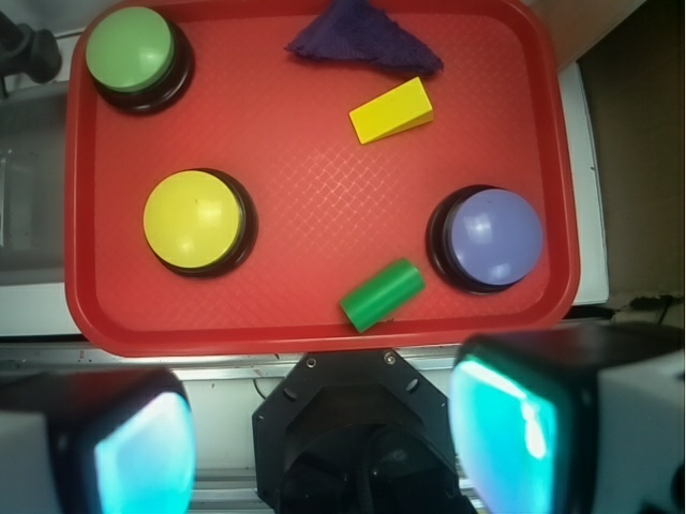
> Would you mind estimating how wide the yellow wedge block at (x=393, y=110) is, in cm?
About 3.1cm
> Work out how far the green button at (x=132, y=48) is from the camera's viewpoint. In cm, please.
About 25.1cm
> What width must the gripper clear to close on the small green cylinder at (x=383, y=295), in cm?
About 2.9cm
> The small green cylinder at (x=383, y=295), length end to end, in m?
About 0.061m
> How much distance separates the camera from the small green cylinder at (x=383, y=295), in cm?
About 25.4cm
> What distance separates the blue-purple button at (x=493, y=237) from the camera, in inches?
About 9.6in
